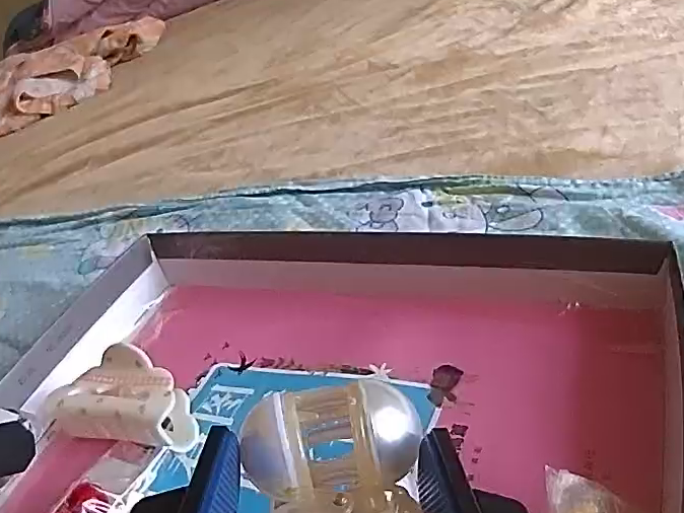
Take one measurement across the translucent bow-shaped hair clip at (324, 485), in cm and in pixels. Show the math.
Real span ≈ 2.8 cm
Edges: (261, 494), (412, 473)
Span in the image = √((412 − 261)² + (494 − 473)²) = 152 px
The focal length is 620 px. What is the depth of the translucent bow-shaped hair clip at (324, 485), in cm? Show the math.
Distance from the camera = focal length × real span / span in the image = 620 × 2.8 / 152 = 11.4 cm
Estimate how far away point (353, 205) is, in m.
0.40
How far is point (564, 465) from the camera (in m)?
0.21
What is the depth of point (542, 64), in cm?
54.8
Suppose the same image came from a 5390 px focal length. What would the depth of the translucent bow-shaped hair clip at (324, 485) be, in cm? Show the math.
Distance from the camera = focal length × real span / span in the image = 5390 × 2.8 / 152 = 99.3 cm
